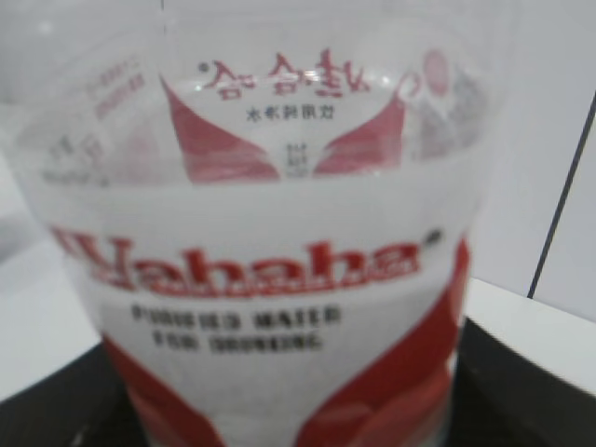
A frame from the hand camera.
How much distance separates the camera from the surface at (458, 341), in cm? about 8.4 centimetres
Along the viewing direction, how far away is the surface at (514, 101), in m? about 0.307 metres
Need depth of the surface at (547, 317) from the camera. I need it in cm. about 33.6 centimetres
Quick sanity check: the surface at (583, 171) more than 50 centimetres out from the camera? no
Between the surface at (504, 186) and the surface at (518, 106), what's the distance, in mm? about 58 millimetres
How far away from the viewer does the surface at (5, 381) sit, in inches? about 10.9 inches
